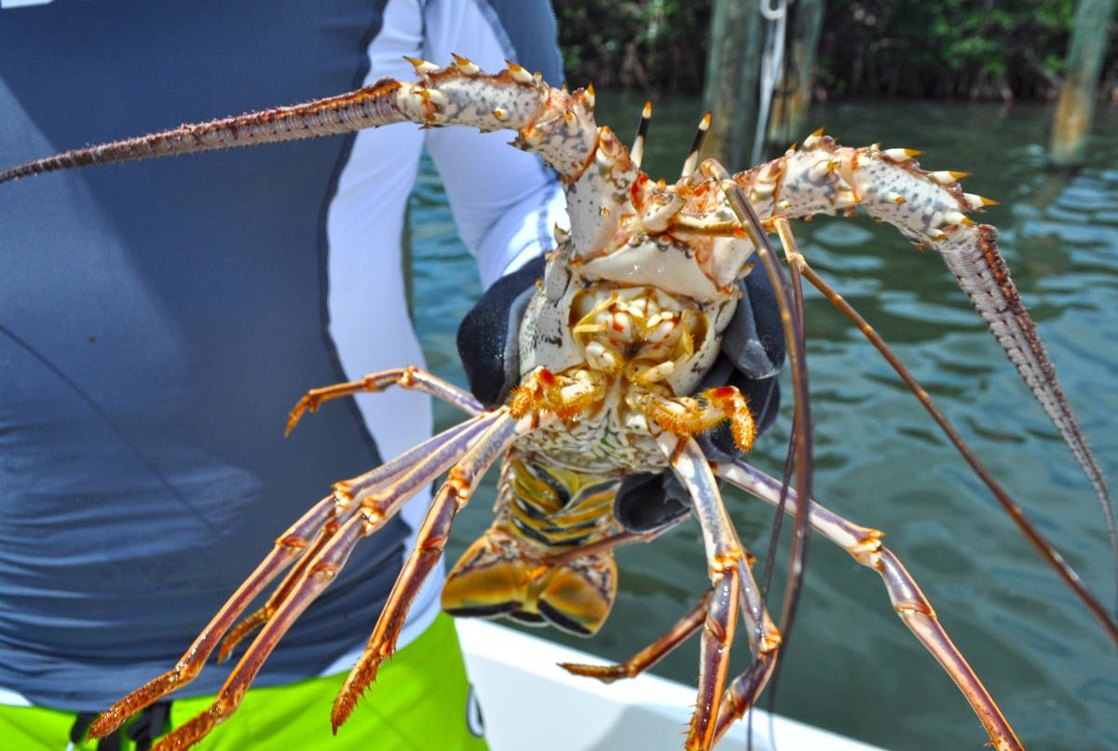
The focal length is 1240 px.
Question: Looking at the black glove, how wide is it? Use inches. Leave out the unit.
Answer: 4.9

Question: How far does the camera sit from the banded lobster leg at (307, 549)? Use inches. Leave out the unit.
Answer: 20.0

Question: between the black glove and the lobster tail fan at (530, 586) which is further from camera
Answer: lobster tail fan

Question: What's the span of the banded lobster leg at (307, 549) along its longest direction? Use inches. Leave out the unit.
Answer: 8.3

